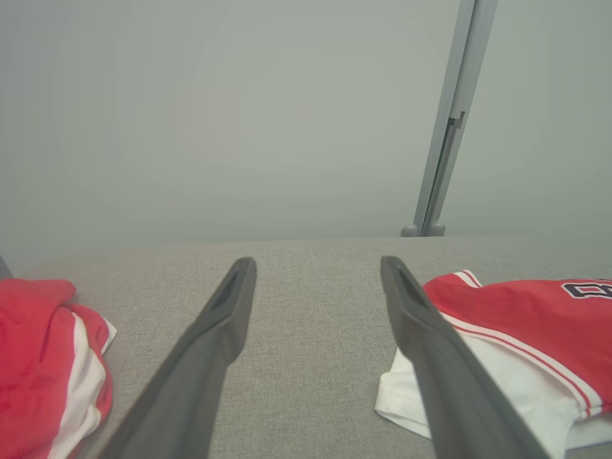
farther from viewpoint the surface at (429, 151) vs the surface at (545, 400):
the surface at (429, 151)
depth to the surface at (11, 410):
19.4 cm
depth at the surface at (504, 201):
74.6 cm
